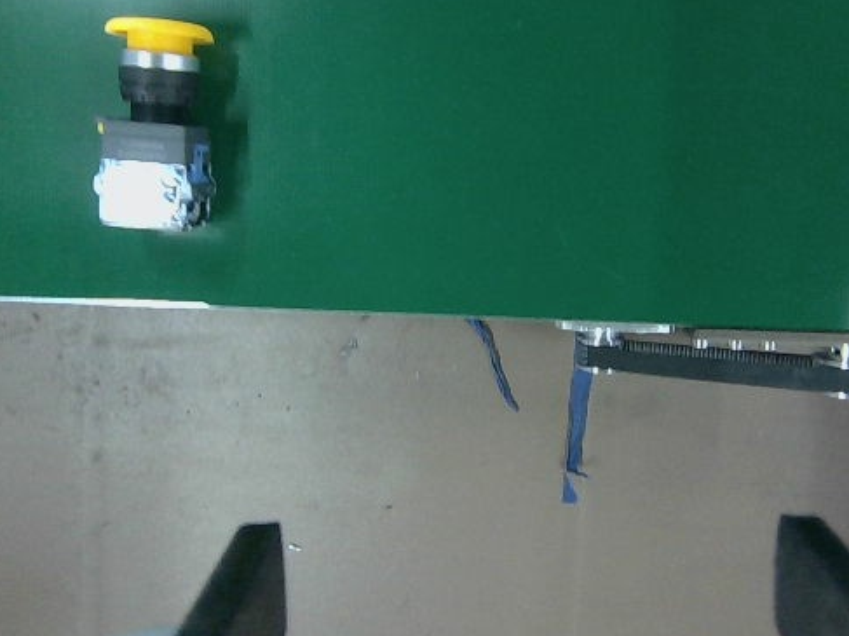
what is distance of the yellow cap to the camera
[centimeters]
31.5cm
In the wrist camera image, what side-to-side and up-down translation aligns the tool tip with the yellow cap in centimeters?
13.5cm left, 12.1cm up
